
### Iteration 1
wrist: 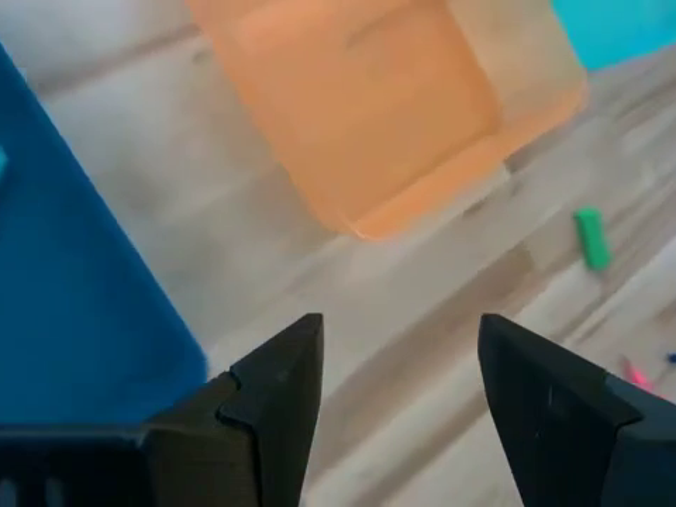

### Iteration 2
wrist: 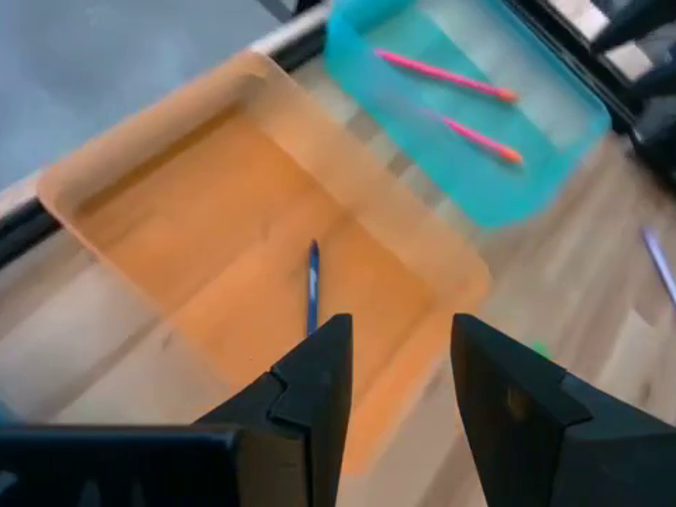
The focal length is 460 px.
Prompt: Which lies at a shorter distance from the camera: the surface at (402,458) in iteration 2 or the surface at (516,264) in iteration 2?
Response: The surface at (402,458) in iteration 2.

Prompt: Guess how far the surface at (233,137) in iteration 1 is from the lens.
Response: 28 centimeters.

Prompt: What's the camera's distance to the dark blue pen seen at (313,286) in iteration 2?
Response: 37 centimeters.

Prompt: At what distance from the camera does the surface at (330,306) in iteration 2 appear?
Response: 37 centimeters.

